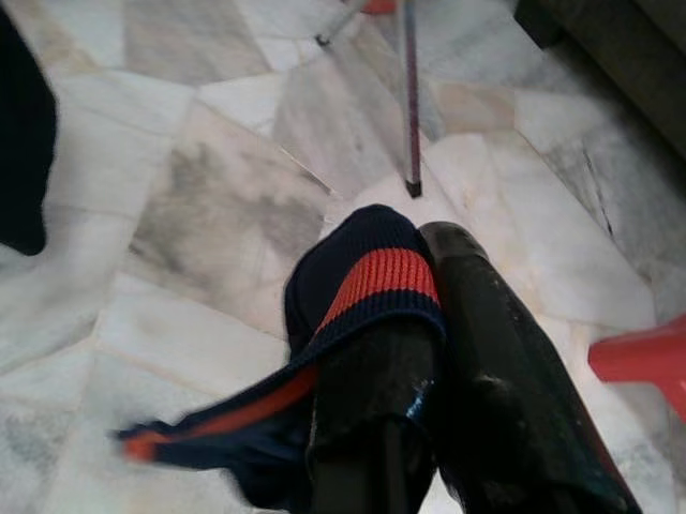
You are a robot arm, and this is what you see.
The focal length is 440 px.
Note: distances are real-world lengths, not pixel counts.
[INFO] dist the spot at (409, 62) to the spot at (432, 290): 0.690 m
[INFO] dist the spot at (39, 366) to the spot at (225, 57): 0.662 m
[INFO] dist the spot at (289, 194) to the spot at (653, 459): 0.739 m
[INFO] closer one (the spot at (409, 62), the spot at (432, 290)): the spot at (432, 290)
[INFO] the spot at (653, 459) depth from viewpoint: 0.690 m
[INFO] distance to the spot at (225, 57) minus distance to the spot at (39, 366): 0.264 m
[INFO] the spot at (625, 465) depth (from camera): 0.683 m
